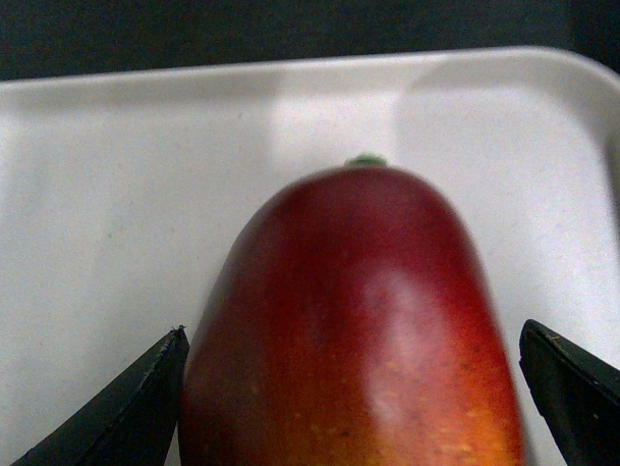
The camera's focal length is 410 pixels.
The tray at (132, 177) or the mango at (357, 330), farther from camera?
The tray, I'd say.
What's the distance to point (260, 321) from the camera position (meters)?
Its depth is about 0.072 meters.
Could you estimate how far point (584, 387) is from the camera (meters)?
0.076 meters.
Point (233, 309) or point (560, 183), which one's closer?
Point (233, 309) is closer to the camera.
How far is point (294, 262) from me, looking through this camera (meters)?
About 0.075 meters from the camera.
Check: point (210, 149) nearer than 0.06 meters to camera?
No.
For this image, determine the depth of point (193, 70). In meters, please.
0.133 meters from the camera.
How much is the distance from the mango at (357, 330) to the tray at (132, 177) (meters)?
Straight line: 0.098 meters.
